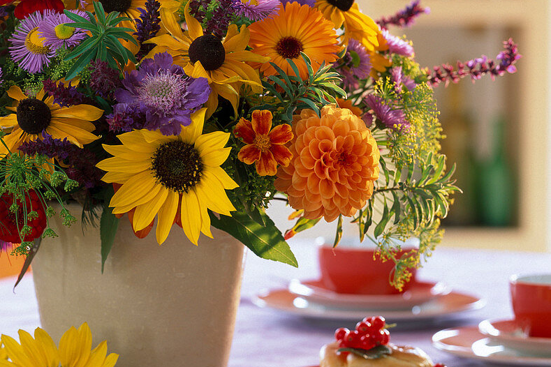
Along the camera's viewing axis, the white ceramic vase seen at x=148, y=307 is 1.042 m out.
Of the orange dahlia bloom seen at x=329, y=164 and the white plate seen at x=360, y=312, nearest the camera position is the orange dahlia bloom.
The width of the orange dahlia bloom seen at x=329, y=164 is 0.081 m.
